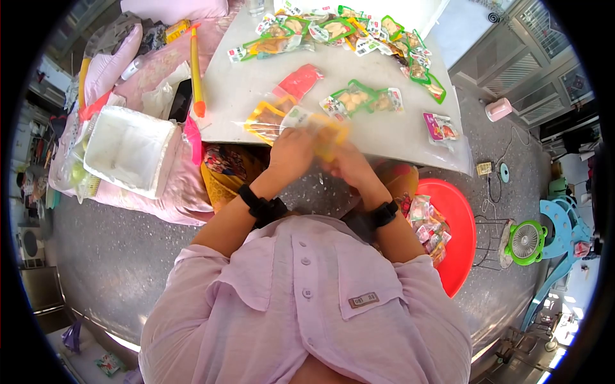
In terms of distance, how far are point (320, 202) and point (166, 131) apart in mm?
672

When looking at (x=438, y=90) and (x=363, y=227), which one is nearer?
(x=363, y=227)

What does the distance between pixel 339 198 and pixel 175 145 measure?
2.332 ft

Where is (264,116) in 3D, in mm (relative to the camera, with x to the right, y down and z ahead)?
(-99, -170, 412)

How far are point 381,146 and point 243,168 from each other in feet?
1.181

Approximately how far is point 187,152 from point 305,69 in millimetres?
384

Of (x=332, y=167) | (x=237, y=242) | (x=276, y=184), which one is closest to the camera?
(x=237, y=242)

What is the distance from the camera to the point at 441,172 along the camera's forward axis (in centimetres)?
92.1

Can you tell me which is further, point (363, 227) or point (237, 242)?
point (363, 227)

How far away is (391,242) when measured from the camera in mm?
342

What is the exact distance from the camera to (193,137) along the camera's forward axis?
1.367 feet

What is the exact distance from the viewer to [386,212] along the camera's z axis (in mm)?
342

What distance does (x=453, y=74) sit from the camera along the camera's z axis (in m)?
0.973

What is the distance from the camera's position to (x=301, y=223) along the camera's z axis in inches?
13.93

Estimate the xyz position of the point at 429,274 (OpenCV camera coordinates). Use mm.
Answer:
(204, 138, 263)

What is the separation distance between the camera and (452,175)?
3.027 feet

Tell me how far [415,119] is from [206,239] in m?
0.546

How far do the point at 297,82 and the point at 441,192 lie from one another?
0.908 meters

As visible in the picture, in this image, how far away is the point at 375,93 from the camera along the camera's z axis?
1.346 ft

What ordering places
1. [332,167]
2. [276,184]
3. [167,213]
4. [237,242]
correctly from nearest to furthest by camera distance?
[237,242] < [276,184] < [332,167] < [167,213]

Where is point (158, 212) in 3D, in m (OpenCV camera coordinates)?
(-0.433, 0.057, 0.443)

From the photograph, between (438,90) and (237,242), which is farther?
(438,90)

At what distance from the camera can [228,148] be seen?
483mm
